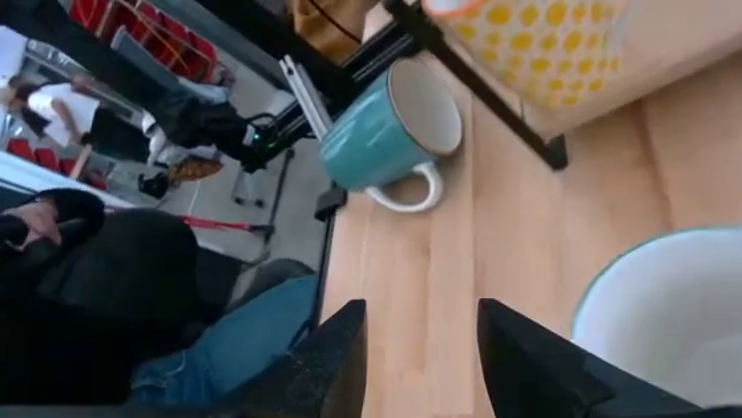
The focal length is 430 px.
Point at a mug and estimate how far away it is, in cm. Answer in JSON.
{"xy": [396, 129], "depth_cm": 35.8}
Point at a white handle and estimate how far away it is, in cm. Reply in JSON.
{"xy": [426, 169], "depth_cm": 38.5}
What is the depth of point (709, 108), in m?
0.259
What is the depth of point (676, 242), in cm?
15.4
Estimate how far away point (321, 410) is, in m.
0.059
